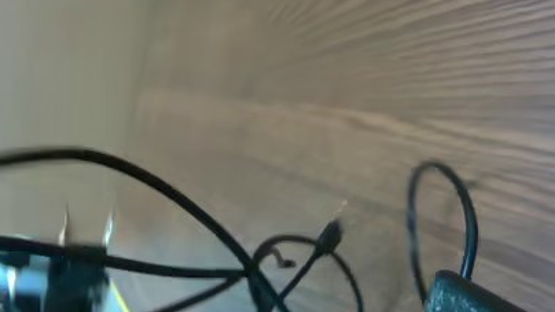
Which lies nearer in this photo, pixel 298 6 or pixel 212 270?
pixel 298 6

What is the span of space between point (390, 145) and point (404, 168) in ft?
0.078

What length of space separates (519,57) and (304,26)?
24.5 centimetres

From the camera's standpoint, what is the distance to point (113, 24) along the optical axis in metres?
0.938

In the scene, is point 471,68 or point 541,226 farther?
point 471,68

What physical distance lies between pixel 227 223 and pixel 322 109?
0.676 ft

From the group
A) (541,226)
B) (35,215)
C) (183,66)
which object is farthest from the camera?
(35,215)

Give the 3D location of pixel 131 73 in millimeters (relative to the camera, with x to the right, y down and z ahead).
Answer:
(-333, -187, 973)

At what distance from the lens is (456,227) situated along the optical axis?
32.9 centimetres

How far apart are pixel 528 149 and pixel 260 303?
307 millimetres

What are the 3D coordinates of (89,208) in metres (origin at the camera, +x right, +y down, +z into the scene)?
(-0.428, 0.121, 0.977)

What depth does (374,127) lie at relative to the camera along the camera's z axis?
0.401m

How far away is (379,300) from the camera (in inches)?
14.63

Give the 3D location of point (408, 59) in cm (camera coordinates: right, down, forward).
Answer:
(10.6, -8.0, 38.2)

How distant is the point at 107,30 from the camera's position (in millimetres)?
933

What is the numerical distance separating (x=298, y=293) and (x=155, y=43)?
673 millimetres

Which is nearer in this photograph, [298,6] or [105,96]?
[298,6]

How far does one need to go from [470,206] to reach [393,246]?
7.0cm

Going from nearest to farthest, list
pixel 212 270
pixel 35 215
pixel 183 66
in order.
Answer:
pixel 212 270, pixel 183 66, pixel 35 215

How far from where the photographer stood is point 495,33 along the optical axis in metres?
0.326

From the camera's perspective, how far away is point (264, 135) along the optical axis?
0.536 meters

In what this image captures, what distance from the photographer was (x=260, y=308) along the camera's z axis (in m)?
0.492

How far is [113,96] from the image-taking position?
0.960 m
